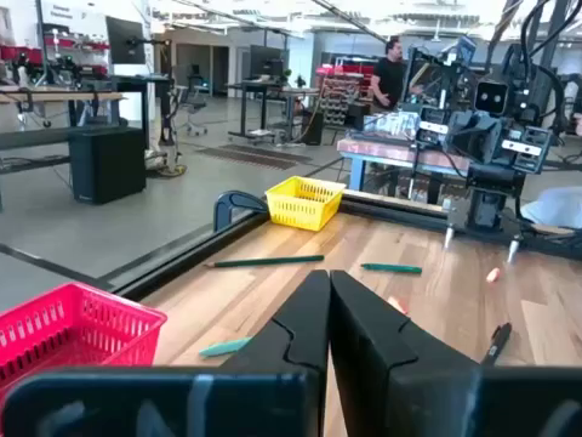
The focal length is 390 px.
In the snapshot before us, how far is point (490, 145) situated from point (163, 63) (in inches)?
171.46

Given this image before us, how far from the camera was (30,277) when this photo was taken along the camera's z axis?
2.08 m

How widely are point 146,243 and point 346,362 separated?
267.4 cm

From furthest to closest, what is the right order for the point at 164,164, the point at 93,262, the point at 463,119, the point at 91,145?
1. the point at 164,164
2. the point at 91,145
3. the point at 93,262
4. the point at 463,119

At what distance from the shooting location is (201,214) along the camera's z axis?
3165 mm

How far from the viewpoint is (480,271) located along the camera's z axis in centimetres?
58.1

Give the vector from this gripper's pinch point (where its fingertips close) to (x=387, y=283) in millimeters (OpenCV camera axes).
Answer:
(118, 68, 417)

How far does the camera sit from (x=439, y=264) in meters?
0.59

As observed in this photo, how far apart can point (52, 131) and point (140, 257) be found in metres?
1.59

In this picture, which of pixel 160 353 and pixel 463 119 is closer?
pixel 160 353

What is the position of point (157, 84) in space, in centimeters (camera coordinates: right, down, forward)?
(-142.3, -142.3, 419.6)

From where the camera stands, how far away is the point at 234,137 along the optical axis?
18.053ft

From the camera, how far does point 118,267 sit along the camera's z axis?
7.383 ft

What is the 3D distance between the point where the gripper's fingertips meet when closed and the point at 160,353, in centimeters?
30.4

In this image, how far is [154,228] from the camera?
9.201ft

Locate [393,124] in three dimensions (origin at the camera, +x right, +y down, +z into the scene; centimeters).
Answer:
(54.6, -50.0, 208.5)

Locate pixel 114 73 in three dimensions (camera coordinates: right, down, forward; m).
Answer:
(-1.720, -1.413, 3.850)

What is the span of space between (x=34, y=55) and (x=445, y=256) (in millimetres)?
4220

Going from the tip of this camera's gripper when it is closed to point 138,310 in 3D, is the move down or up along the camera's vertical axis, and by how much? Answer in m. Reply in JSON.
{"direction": "down", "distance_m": 0.056}

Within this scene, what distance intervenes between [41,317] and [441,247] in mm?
576

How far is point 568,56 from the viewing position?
3.88 metres

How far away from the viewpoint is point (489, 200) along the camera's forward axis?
0.68 metres

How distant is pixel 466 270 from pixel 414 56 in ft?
8.81

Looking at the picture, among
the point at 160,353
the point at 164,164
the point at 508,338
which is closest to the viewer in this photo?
the point at 160,353

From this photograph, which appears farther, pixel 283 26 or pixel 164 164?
pixel 283 26

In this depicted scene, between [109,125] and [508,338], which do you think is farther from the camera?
[109,125]

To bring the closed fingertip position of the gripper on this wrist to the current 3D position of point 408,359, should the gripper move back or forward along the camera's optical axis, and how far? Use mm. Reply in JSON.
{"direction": "back", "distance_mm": 50}
